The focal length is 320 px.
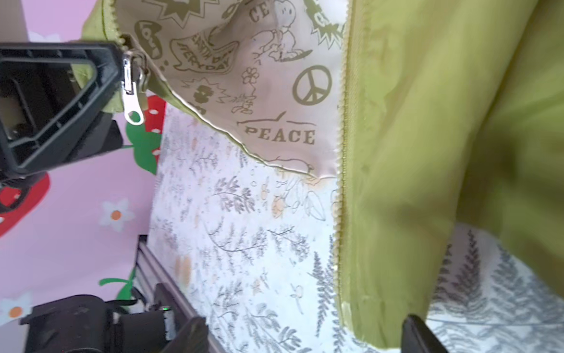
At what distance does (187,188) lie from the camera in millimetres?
487

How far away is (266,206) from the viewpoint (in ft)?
0.940

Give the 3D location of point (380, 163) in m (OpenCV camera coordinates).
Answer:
(0.038, -0.005, 0.123)

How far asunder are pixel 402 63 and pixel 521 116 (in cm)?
4.9

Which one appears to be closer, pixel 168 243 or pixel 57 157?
pixel 57 157

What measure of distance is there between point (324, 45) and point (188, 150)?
1.118ft

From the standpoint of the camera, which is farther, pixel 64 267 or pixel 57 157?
pixel 64 267

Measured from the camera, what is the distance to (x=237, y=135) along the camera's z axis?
0.202 metres

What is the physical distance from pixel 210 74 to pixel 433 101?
18.1 centimetres

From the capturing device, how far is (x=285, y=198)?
263 mm

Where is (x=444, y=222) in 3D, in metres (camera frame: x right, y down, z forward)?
(0.061, 0.016, 0.118)

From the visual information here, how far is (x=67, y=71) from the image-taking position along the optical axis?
19.2 cm

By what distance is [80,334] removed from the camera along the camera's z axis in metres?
0.362

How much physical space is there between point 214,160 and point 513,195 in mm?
336

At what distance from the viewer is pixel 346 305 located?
143mm

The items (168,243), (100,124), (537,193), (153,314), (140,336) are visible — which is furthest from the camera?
(168,243)

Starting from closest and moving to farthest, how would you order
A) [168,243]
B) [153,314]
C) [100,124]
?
[100,124], [153,314], [168,243]

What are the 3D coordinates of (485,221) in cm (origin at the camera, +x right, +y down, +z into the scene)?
(8.3, 1.7, 12.7)

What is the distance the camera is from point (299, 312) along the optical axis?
0.766ft

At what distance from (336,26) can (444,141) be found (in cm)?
11.8

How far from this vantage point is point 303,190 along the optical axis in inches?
9.52

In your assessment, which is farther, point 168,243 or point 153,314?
point 168,243

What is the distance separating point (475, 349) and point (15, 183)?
26.9cm
